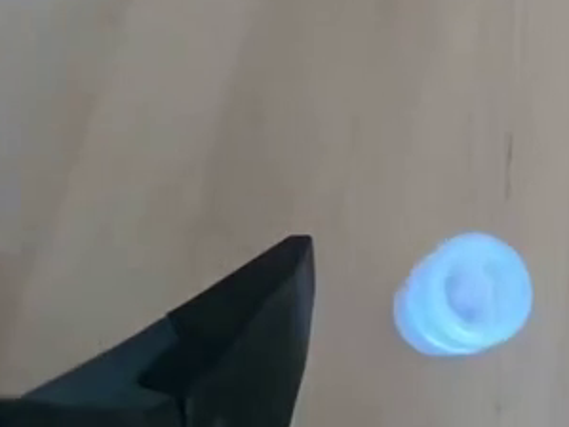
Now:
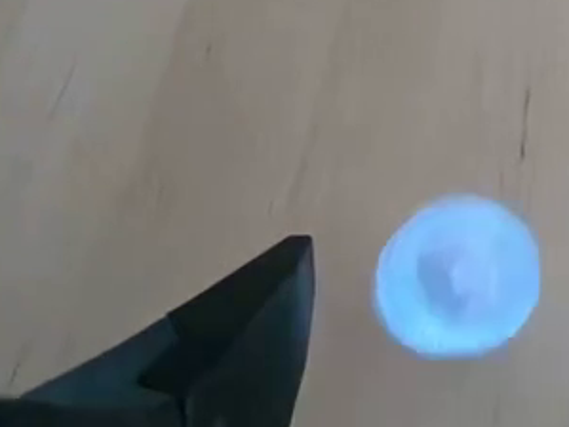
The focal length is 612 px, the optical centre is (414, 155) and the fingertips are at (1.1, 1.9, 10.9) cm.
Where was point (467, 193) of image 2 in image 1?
[465, 228]
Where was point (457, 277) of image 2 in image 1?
[463, 297]
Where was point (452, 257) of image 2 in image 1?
[459, 282]
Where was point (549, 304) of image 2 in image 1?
[537, 314]
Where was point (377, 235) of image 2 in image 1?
[398, 268]
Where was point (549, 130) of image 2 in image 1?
[528, 174]
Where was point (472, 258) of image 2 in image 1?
[475, 280]
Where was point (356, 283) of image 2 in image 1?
[379, 304]
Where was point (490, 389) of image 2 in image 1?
[488, 392]
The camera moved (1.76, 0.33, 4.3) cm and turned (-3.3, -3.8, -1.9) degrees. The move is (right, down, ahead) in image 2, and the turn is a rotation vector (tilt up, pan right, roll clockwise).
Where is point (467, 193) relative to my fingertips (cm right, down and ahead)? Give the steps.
Same point in image 1: (465, 228)
Lens distortion: small
Corrected for the turn = (465, 228) rotated by (3.3, 3.8, 1.9) degrees = (504, 195)
Shift in x = 504 - 467 = 37 px
Pixels from centre = 504 - 414 = 90 px
Depth = (focal length · move right - pixels from centre · move ahead) / shift = (612 · 1.76 - 90 · 4.3) / 37 = (1077.12 - 387) / 37 = 690.12 / 37 = 18.7 cm
Right of the camera = (x - centre x) · depth / focal length = (467 - 414) · 18.7 / 612 = 1.6 cm
Down from the camera = (y - centre y) · depth / focal length = (193 - 155) · 18.7 / 612 = 1.2 cm
Offset = (right, down, depth) - fingertips = (1.6, 1.2, 18.7) - (1.1, 1.9, 10.9) = (0.5, -0.7, 7.8) cm
Would closing now pinch that exact spot? no
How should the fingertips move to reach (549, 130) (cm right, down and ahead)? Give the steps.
Same point in image 1: (528, 174)
Lens distortion: small
Corrected for the turn = (528, 174) rotated by (3.3, 3.8, 1.9) degrees = (570, 143)
Shift in x = 570 - 549 = 21 px
Pixels from centre = 570 - 414 = 156 px
Depth = (focal length · move right - pixels from centre · move ahead) / shift = (612 · 1.76 - 156 · 4.3) / 21 = (1077.12 - 670.8) / 21 = 406.32 / 21 = 19.3 cm
Right of the camera = (x - centre x) · depth / focal length = (549 - 414) · 19.3 / 612 = 4.3 cm
Down from the camera = (y - centre y) · depth / focal length = (130 - 155) · 19.3 / 612 = -0.8 cm
Offset = (right, down, depth) - fingertips = (4.3, -0.8, 19.3) - (1.1, 1.9, 10.9) = (3.2, -2.7, 8.4) cm
Would closing now pinch that exact spot? no
